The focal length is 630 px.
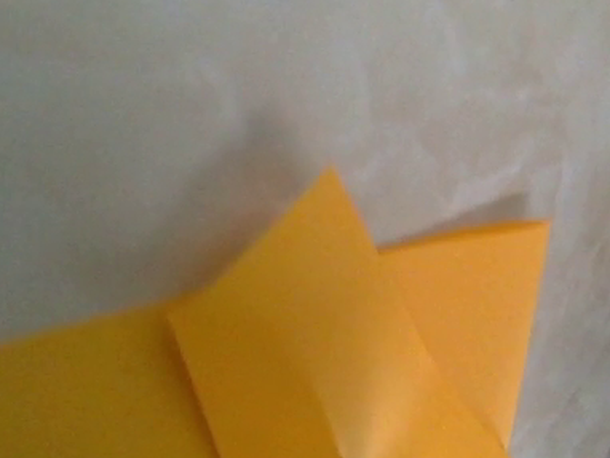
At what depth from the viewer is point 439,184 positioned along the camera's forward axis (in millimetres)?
92

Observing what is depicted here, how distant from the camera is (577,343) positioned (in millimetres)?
147

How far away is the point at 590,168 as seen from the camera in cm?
12.9

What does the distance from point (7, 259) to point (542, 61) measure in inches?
3.51

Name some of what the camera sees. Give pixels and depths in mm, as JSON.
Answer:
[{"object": "worktop", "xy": [101, 86], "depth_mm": 55}]

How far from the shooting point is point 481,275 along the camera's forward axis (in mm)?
103

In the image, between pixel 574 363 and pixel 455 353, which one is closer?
pixel 455 353

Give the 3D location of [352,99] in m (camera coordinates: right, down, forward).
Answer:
(0.006, -0.015, 0.076)

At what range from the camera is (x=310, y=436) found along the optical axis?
80 mm

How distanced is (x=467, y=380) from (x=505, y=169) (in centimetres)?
3.7

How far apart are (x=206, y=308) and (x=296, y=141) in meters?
0.021

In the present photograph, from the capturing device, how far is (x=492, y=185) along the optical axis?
103 millimetres

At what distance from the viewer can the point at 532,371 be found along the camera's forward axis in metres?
0.131

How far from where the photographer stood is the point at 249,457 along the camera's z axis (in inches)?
2.93

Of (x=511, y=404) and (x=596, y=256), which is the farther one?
(x=596, y=256)

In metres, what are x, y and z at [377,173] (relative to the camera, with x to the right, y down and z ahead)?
(0.010, -0.007, 0.082)

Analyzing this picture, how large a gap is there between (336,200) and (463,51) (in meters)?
0.032

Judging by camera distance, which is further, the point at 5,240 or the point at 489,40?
the point at 489,40
